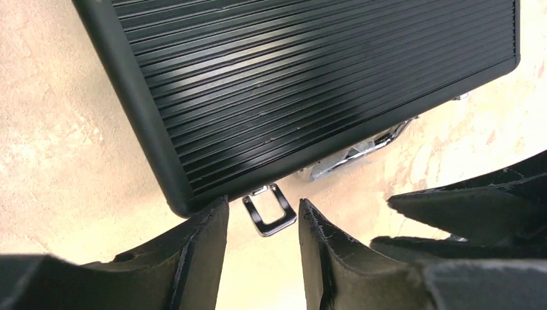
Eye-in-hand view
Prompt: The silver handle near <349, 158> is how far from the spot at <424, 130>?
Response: roughly 4 in

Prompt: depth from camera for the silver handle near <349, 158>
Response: roughly 10 in

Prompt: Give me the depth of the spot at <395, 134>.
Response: roughly 10 in

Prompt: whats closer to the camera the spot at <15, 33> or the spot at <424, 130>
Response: the spot at <15, 33>

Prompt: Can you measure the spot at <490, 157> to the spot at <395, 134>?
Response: roughly 7 in

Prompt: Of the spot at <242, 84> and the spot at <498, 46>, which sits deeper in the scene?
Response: the spot at <498, 46>

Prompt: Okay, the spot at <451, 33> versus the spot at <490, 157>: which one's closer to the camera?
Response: the spot at <451, 33>

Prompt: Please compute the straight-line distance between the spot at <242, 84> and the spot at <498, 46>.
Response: roughly 8 in

